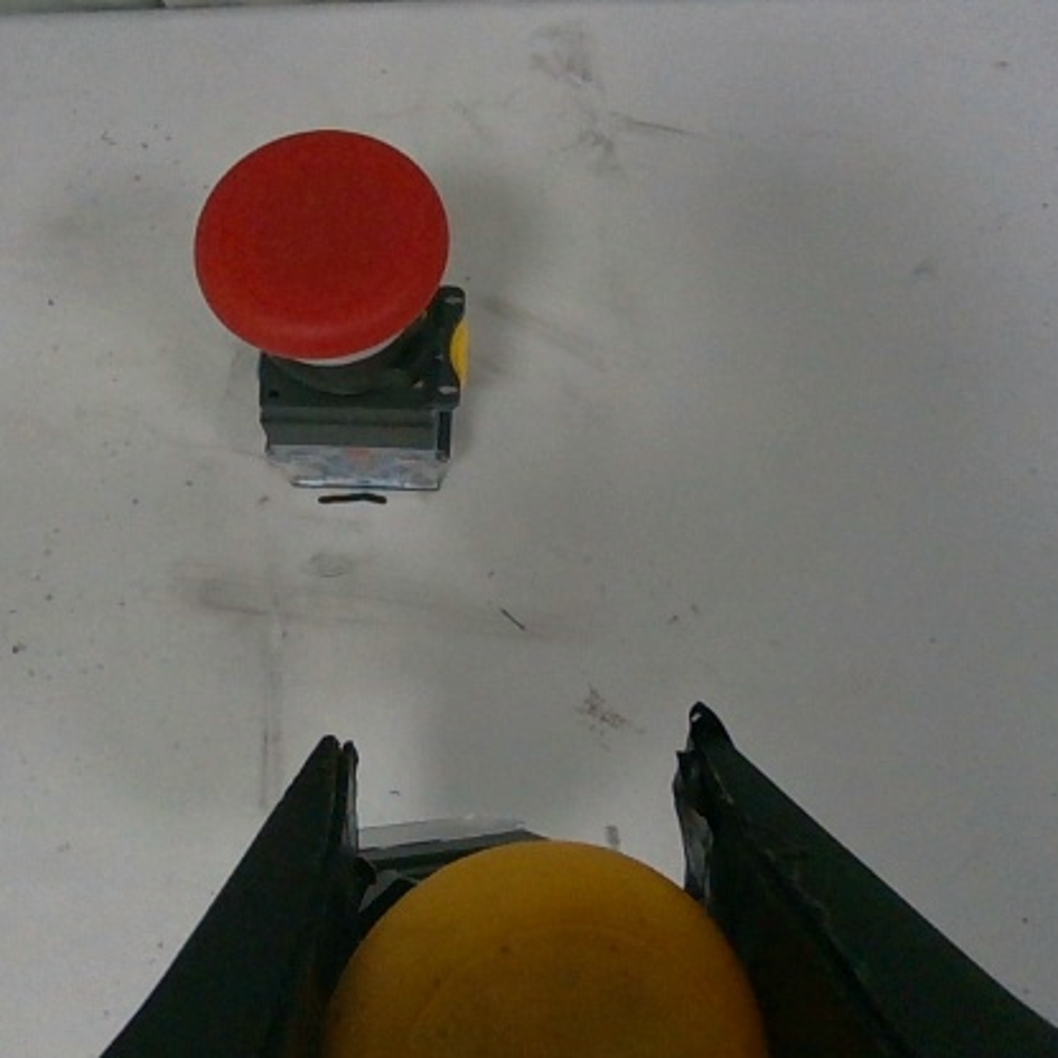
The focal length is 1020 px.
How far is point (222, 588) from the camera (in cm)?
21.2
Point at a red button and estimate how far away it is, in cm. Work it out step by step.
Position in the image: (324, 242)
Opposite edges: (197, 245), (446, 245)
Span in pixels = 446 − 197 = 249 px
Real span ≈ 3.7 cm
Depth = focal length × real span / span in pixels = 1020 × 3.7 / 249 = 15.2 cm
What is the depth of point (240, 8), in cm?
25.6
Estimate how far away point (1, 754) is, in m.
0.205
